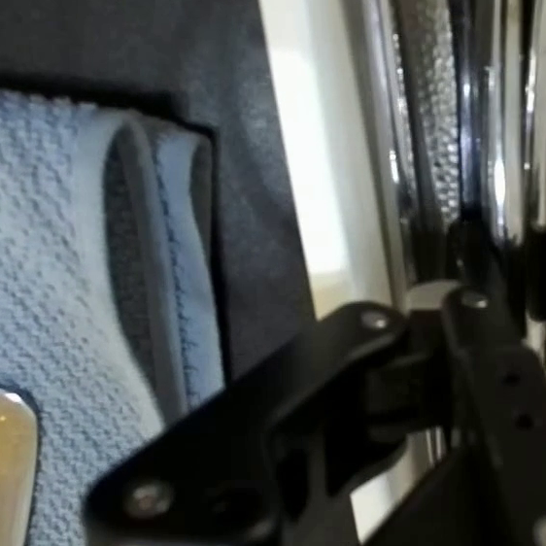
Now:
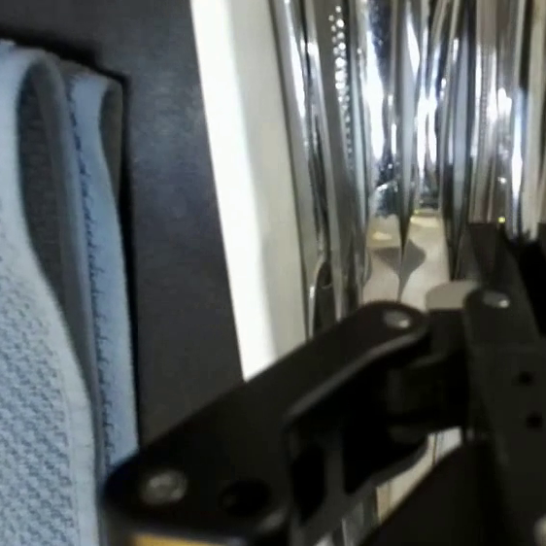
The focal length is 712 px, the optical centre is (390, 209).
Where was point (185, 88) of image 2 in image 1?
[277, 139]
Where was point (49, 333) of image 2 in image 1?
[140, 417]
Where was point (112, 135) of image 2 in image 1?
[201, 196]
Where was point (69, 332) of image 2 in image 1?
[162, 414]
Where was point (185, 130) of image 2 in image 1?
[278, 186]
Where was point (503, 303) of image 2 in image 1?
on the gripper
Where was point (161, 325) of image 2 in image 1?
hidden
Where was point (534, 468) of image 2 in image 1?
on the gripper
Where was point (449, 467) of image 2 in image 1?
on the gripper
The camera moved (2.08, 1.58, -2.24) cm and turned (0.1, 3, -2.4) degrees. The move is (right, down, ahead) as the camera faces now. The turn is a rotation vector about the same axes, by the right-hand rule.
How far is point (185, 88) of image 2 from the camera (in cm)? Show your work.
In image 1: (277, 139)
Lens distortion: small
With the camera's turn undone = (277, 139) rotated by (-0.1, -3, 2.4) degrees = (242, 134)
Parallax in x = 242 - 185 = 57 px
Pixels from centre = 242 - 390 = -148 px
Depth = (focal length * move right - pixels from centre * move ahead) / parallax = (712 * 2.08 - (-148) * (-2.24)) / 57 = (1480.96 - 331.52) / 57 = 1149.44 / 57 = 20.2 cm
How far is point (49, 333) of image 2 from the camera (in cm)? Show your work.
In image 1: (140, 417)
Lens distortion: small
With the camera's turn undone = (140, 417) rotated by (-0.1, -3, 2.4) degrees = (88, 411)
Parallax in y = 411 - 333 = 78 px
Pixels from centre = 411 - 209 = 202 px
Depth = (focal length * move down - pixels from centre * move ahead) / parallax = (712 * 1.58 - 202 * (-2.24)) / 78 = (1124.96 - (-452.48)) / 78 = 1577.44 / 78 = 20.2 cm
